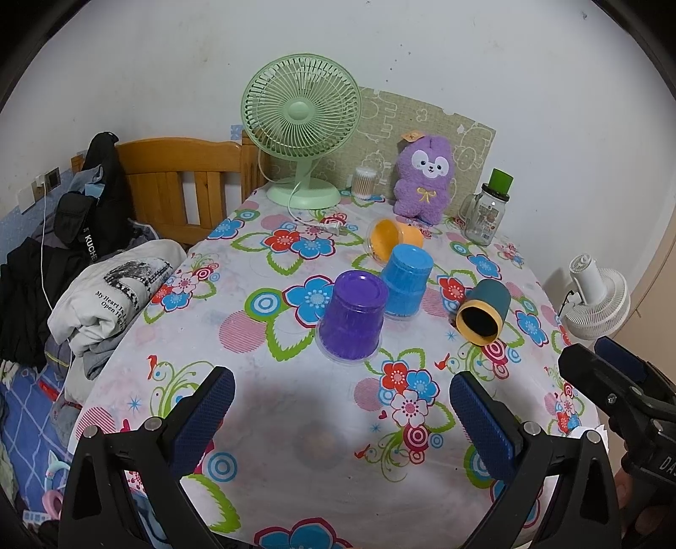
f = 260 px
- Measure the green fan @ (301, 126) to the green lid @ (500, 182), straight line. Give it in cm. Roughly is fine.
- 44 cm.
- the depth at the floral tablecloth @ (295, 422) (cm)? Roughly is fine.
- 22 cm.
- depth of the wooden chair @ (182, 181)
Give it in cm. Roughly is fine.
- 66 cm.
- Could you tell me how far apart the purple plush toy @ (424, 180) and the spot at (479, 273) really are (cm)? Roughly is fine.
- 24 cm.
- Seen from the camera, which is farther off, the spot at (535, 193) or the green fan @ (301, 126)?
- The spot at (535, 193).
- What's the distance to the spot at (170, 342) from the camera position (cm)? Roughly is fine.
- 25 cm.
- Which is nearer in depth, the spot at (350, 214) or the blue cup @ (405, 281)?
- The blue cup @ (405, 281).
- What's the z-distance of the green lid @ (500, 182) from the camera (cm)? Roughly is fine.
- 46 cm.
